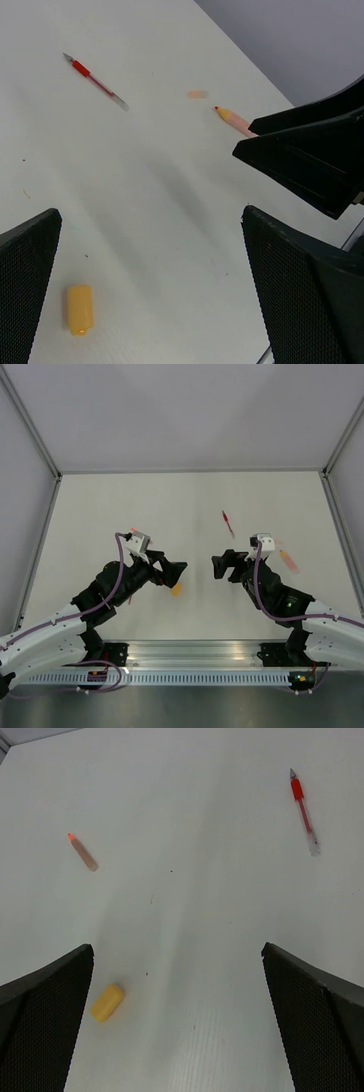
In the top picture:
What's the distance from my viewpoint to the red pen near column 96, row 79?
around 48.0 cm
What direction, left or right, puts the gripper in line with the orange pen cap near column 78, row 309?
left
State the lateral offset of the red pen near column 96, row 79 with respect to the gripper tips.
8.4 cm left
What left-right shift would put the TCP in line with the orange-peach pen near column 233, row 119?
14.7 cm right
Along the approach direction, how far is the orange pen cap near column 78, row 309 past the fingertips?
around 0.9 cm
